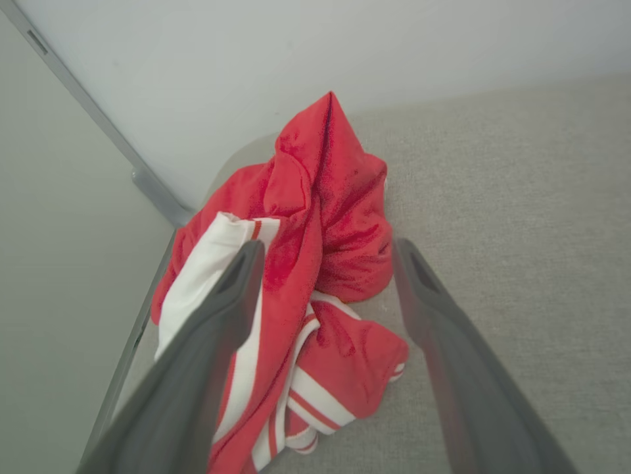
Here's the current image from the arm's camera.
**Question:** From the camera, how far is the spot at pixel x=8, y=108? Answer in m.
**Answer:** I'd say 0.472m.

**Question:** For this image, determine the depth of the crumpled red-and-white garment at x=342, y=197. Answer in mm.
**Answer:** I'd estimate 210mm.

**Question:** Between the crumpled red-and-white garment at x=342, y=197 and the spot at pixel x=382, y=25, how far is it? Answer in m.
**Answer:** About 0.362m.

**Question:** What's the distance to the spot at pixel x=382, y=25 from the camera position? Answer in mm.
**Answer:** 435mm.

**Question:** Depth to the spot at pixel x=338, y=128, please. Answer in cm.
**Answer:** 21.0cm.

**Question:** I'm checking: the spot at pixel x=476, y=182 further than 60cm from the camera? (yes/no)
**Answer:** No

